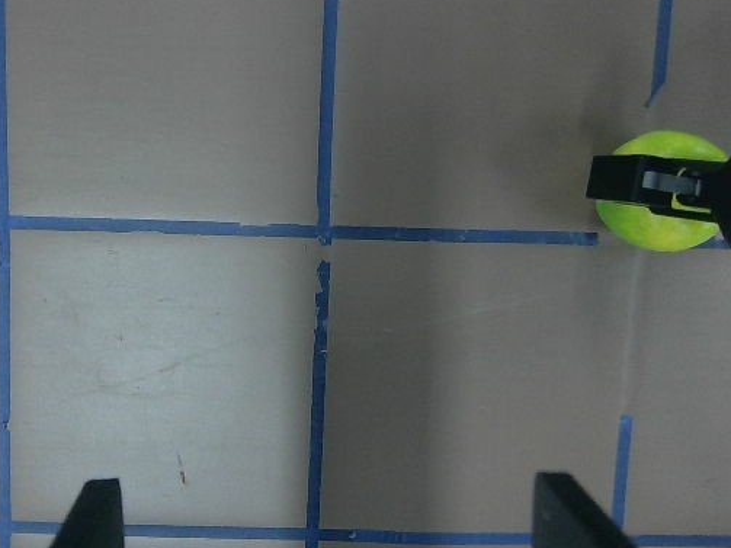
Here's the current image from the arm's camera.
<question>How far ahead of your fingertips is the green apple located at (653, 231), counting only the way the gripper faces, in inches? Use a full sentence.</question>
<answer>Looking down the gripper's axis, the fingertips are behind the green apple located at (653, 231) by 11.6 in.</answer>
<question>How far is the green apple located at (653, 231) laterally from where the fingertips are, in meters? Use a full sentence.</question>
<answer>To be in line with the green apple located at (653, 231), the fingertips should slide 0.238 m to the right.</answer>
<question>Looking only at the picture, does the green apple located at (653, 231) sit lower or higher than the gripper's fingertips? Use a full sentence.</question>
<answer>The green apple located at (653, 231) is higher in the picture.</answer>
